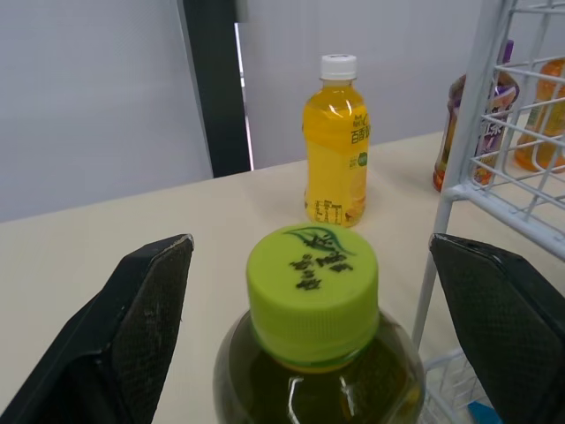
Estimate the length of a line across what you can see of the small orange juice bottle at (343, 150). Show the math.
Real size ≈ 5.7 cm
Edge pixels: (306, 150), (367, 150)
Size in the image = 367 − 306 = 61 px
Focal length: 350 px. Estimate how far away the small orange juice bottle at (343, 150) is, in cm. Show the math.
Depth = focal length × real size ÷ size in the image = 350 × 5.7 ÷ 61 = 32.7 cm
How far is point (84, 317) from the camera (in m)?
0.06
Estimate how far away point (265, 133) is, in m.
0.62
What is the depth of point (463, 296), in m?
0.09
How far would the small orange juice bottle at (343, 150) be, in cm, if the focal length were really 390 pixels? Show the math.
Depth = focal length × real size ÷ size in the image = 390 × 5.7 ÷ 61 = 36.4 cm
